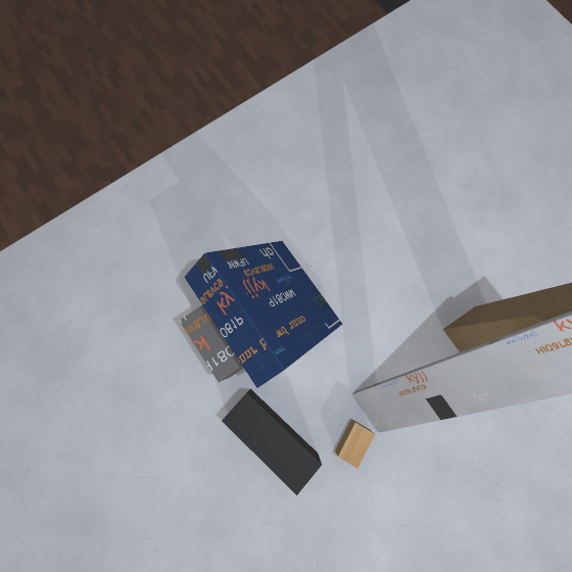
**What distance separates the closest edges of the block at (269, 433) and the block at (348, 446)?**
0.017 meters

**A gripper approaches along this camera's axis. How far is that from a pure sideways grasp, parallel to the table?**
79 deg

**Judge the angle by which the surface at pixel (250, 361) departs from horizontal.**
38 deg

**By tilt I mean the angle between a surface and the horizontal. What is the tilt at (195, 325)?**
0 deg

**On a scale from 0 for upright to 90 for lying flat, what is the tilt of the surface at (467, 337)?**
0 deg

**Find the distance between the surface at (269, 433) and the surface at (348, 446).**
0.077 meters

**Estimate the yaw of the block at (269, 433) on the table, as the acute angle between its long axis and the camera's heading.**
49 deg

